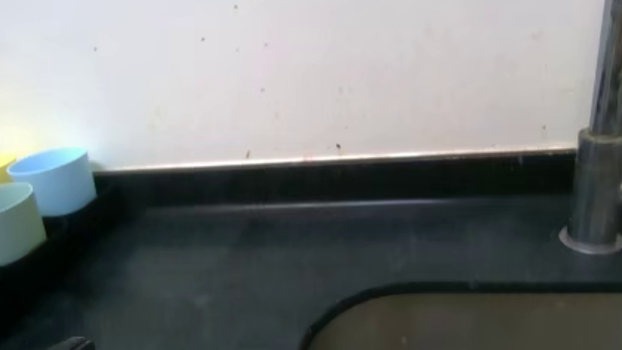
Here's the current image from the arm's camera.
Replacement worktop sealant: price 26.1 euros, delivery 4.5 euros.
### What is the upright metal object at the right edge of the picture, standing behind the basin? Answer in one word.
Tap

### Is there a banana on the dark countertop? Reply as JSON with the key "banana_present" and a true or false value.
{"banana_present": false}

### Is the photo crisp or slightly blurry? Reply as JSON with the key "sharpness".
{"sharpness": "slightly blurry"}

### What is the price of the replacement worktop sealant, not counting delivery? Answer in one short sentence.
The sealant costs 26.1 euros.

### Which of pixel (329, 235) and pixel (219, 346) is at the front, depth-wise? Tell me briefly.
Of pixel (329, 235) and pixel (219, 346), the one in front from the camera's view is pixel (219, 346).

